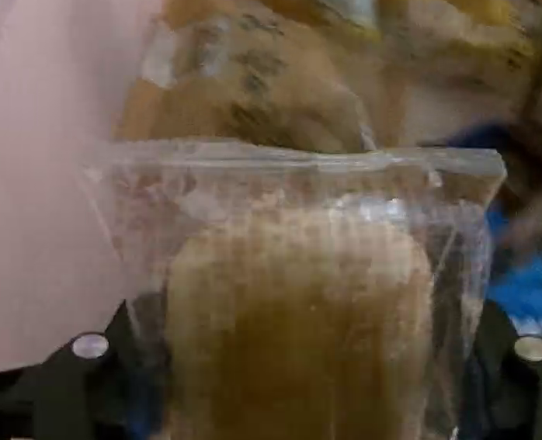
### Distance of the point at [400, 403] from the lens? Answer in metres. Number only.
0.083

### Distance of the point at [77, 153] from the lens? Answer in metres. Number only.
0.139

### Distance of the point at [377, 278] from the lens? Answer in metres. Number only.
0.081

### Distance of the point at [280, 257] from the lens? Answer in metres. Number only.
0.082

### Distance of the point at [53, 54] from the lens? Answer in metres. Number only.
0.145

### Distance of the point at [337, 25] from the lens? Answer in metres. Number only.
0.135

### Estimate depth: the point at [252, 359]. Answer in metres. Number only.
0.083

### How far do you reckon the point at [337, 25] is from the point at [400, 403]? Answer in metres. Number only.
0.108

